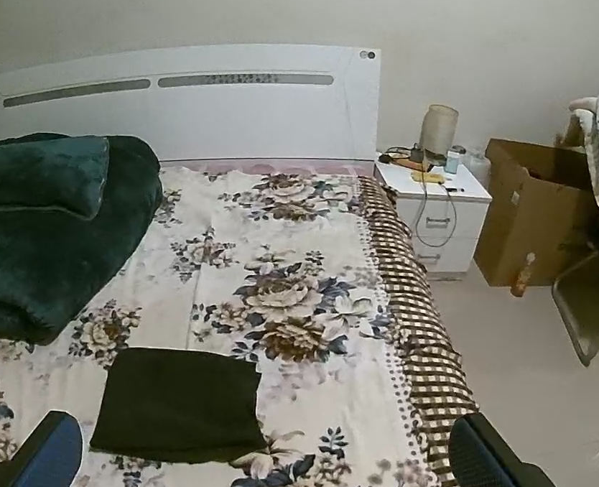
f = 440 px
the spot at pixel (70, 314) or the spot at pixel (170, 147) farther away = the spot at pixel (170, 147)
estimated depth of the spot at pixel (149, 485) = 0.643 m
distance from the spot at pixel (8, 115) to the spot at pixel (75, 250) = 1.088 m
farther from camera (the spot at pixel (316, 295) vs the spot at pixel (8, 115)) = the spot at pixel (8, 115)
